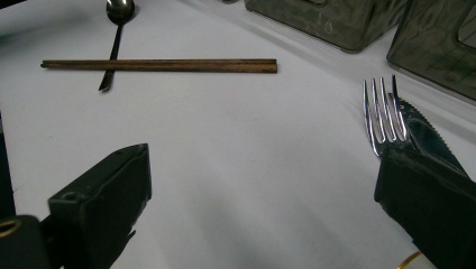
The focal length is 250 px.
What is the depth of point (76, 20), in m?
0.336
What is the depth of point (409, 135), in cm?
14.7
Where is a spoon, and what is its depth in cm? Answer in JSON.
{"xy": [119, 17], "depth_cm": 30.6}
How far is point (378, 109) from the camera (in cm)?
16.4
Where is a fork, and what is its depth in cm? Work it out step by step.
Position in the image: (385, 127)
Endpoints: (365, 121), (399, 112)
Size in pixels = sqrt((399 - 365)^2 + (121 - 112)^2) = 35 px
Real size: about 2.3 cm
Distance = focal length * real size / size in pixels = 250 * 2.3 / 35 = 16.4 cm
